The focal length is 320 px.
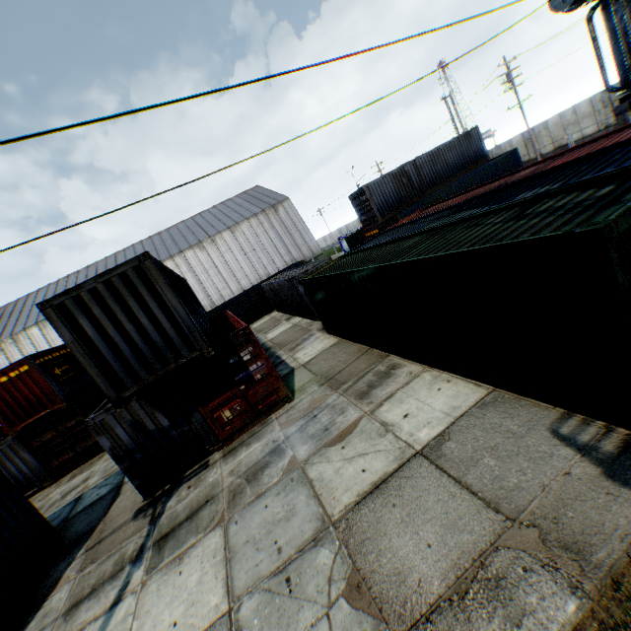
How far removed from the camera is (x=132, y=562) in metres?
7.20

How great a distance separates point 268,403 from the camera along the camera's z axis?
1044 cm

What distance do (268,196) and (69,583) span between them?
49.1 metres

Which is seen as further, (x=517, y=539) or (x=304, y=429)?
(x=304, y=429)

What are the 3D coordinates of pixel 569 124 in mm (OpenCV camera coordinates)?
(22732, -17082, 28250)

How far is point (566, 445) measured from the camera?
4.65m

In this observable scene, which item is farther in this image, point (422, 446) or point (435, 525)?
point (422, 446)

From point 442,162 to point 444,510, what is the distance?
89.0ft

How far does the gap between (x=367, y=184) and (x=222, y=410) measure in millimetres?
19765

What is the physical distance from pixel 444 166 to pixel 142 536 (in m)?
29.0

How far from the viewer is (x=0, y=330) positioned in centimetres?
3966

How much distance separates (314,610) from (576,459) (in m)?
4.18

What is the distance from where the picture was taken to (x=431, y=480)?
5.25 m

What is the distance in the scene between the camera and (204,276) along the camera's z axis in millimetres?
43000

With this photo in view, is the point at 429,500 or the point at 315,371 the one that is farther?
the point at 315,371

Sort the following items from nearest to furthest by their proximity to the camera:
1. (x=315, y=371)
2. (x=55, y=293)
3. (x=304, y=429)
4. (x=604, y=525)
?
(x=604, y=525), (x=304, y=429), (x=315, y=371), (x=55, y=293)

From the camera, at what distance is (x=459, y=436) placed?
5.79 meters

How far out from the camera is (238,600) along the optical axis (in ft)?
16.5

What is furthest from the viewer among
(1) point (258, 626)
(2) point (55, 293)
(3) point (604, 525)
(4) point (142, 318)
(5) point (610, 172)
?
(2) point (55, 293)

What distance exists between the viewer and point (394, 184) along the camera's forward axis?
79.5 ft

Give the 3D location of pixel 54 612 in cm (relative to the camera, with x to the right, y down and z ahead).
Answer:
(-576, 657, 697)

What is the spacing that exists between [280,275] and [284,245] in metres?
18.3

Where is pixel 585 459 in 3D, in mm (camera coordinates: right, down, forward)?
(3706, 1985, 4336)
